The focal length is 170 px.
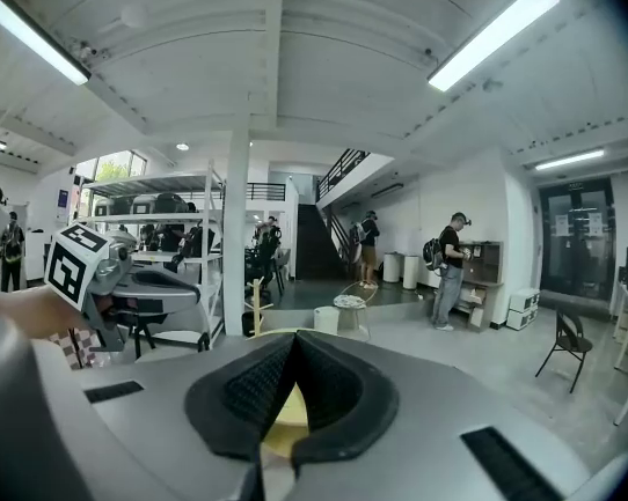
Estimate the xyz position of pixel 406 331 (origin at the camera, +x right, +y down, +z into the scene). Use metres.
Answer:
(1.335, 1.168, 2.280)

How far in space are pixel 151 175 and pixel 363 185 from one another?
4130 mm

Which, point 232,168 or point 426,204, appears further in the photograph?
point 426,204

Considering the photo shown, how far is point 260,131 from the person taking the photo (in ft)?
6.325

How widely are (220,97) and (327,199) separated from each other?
4.900 meters

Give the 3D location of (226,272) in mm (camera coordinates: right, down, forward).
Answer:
(-1036, 269, 1926)

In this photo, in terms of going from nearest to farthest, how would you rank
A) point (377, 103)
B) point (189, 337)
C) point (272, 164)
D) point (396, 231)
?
1. point (189, 337)
2. point (377, 103)
3. point (396, 231)
4. point (272, 164)

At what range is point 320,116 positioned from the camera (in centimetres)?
197.9

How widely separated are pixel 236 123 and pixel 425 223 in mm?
3949

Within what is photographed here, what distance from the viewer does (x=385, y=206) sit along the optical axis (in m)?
4.812

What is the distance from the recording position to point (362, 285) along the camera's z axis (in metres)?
3.756

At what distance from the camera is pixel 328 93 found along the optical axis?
155.9 centimetres

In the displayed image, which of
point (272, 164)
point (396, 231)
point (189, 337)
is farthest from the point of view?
point (272, 164)

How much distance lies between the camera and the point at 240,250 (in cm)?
196.7

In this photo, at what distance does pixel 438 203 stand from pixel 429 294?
1.823 metres

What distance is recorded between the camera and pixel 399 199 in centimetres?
424.9

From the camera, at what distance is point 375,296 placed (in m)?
3.034

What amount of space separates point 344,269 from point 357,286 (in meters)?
1.035

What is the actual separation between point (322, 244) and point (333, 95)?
13.553ft

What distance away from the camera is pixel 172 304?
17.7 cm

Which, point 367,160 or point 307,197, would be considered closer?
point 367,160

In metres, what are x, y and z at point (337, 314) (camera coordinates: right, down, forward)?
(0.289, 0.762, 2.037)

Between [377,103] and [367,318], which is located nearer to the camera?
[377,103]
